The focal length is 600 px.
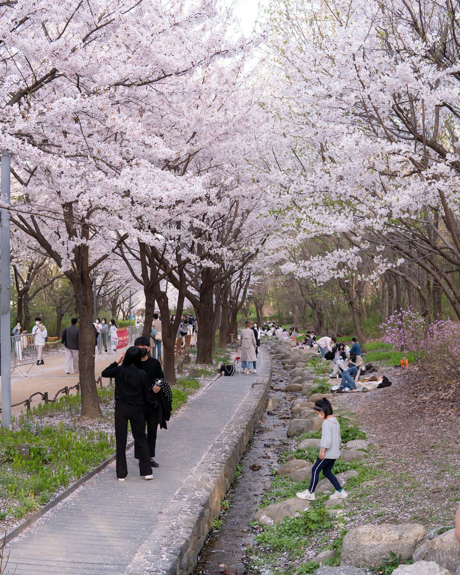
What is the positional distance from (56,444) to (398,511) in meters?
5.02

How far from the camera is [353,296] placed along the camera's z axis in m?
26.1

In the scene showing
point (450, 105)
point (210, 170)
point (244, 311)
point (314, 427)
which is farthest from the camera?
point (244, 311)

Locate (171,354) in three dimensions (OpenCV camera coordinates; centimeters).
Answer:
(-161, 185, 1650)

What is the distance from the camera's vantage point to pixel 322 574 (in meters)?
5.32

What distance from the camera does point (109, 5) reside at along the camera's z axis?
29.6 feet

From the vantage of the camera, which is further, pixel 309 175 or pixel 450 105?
pixel 309 175

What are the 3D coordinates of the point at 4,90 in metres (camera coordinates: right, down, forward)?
(-2.92, -2.55, 7.73)

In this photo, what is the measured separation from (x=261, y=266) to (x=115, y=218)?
2187cm

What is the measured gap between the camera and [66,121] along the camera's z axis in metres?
10.1

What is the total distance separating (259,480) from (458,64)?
7.55m

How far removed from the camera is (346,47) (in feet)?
34.2

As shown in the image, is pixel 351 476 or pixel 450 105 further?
pixel 450 105

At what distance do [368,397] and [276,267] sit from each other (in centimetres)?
3192

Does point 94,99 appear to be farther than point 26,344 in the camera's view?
No

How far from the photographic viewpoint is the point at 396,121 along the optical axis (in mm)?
14266

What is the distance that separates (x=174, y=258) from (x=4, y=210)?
21.3 ft

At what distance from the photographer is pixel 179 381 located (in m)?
17.4

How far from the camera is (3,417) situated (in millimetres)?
9508

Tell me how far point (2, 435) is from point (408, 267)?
1697 centimetres

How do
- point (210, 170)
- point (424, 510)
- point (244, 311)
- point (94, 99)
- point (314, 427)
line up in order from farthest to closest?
point (244, 311), point (210, 170), point (314, 427), point (94, 99), point (424, 510)

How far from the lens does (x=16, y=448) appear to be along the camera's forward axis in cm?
805

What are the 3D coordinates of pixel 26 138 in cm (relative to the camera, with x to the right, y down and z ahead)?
(-309, -227, 907)
